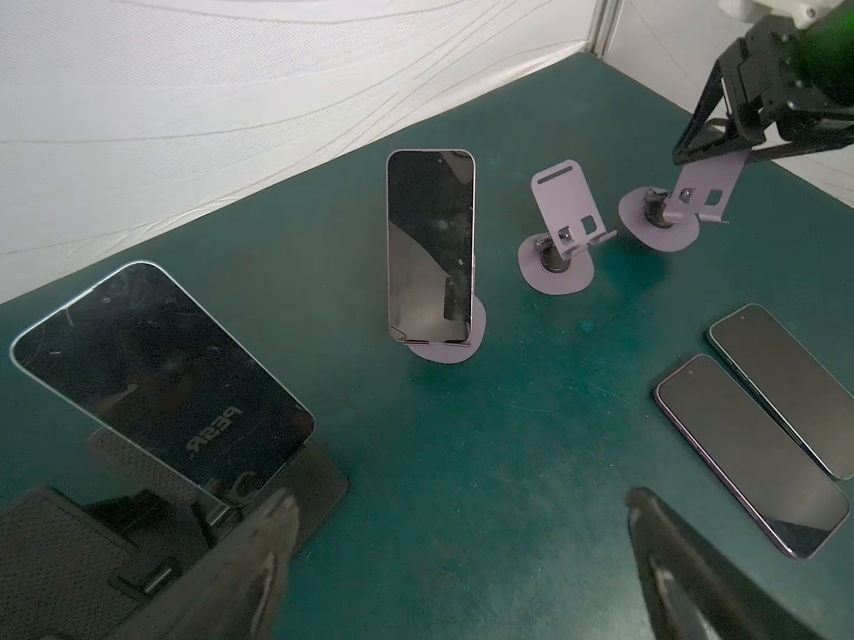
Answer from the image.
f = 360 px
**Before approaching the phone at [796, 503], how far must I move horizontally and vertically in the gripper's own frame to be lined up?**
right: 10.4 in; down: 6.5 in

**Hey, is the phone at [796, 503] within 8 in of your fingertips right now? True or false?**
false

